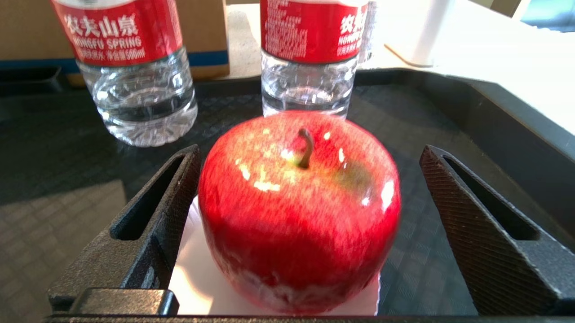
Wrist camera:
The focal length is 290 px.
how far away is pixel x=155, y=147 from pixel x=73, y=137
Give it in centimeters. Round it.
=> 7 centimeters.
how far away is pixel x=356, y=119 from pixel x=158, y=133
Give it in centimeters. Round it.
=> 17 centimeters.
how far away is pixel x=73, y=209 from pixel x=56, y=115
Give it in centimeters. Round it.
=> 12 centimeters.
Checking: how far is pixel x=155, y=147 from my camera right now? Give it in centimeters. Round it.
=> 24 centimeters.
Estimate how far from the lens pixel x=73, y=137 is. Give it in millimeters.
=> 241 millimeters.
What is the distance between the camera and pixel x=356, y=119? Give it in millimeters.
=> 278 millimeters.
